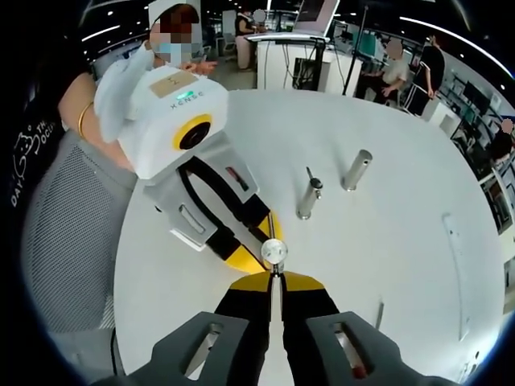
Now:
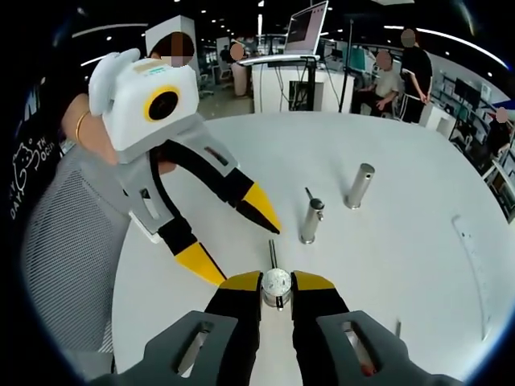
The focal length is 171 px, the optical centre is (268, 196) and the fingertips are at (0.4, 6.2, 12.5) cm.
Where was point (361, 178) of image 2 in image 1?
[359, 163]
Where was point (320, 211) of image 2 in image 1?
[319, 190]
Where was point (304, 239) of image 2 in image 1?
[301, 214]
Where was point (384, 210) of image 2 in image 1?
[378, 196]
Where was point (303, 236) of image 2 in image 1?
[300, 211]
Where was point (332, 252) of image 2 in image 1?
[326, 229]
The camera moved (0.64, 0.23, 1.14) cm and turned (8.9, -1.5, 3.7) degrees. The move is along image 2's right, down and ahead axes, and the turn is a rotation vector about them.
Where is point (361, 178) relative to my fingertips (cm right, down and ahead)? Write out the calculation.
In image 1: (359, 163)
Lens distortion: too large to triangulate
Depth ≈ 18.1 cm
Right of the camera ≈ 11.1 cm
Down from the camera ≈ -2.2 cm
Offset = (right, down, depth) - fingertips = (11.1, -2.2, 18.1) - (0.4, 6.2, 12.5) = (10.7, -8.4, 5.6) cm
If I closed now, would that point be between the fingertips? no
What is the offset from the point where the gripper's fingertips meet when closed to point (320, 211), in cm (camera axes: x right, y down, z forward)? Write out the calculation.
In image 1: (319, 190)
Lens distortion: small
Without the rotation = (319, 190) rotated by (-8.9, 1.5, -3.7) degrees = (325, 213)
Parallax in x = 325 - 320 = 5 px, too small to triangulate
Depth ≈ 14.1 cm
Right of the camera ≈ 4.5 cm
Down from the camera ≈ 1.2 cm
Offset = (right, down, depth) - fingertips = (4.5, 1.2, 14.1) - (0.4, 6.2, 12.5) = (4.1, -5.0, 1.6) cm
If I closed now, would that point be between the fingertips? no
